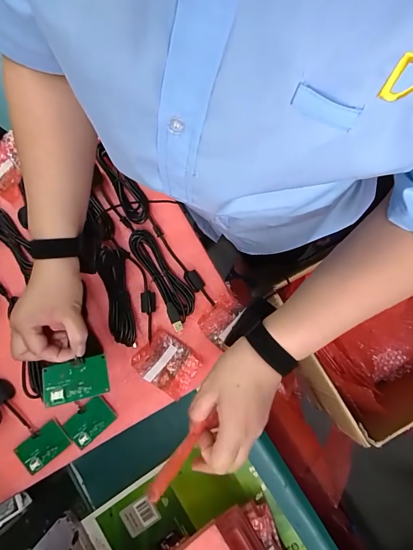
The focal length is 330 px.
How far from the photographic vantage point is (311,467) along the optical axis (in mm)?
754

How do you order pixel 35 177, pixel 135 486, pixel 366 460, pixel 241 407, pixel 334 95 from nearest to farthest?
pixel 334 95
pixel 241 407
pixel 35 177
pixel 135 486
pixel 366 460

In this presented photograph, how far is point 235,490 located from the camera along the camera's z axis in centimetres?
54.0

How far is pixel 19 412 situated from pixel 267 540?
0.397 meters

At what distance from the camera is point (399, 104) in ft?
0.535

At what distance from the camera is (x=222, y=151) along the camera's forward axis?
211mm

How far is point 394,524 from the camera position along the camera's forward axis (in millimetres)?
1222

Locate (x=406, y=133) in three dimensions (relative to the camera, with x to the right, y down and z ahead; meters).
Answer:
(0.108, -0.076, 0.176)

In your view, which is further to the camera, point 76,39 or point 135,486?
point 135,486

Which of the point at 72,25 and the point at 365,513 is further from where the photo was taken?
the point at 365,513

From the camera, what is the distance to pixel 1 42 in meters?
0.303

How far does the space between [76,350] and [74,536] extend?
0.355 m

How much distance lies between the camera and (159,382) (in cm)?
47.0

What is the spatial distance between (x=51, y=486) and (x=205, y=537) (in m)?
0.311

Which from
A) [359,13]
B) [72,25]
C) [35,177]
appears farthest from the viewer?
[35,177]

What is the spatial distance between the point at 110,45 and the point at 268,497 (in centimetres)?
62.8

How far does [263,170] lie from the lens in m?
0.212

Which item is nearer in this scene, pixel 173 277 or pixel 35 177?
pixel 35 177

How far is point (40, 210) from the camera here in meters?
0.368

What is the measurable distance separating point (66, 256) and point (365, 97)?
0.340 meters

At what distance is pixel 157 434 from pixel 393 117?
0.541m

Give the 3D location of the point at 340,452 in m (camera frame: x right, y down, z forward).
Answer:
(0.345, 0.455, 0.837)

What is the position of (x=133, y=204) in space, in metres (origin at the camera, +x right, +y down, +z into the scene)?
(-0.113, -0.110, 0.509)
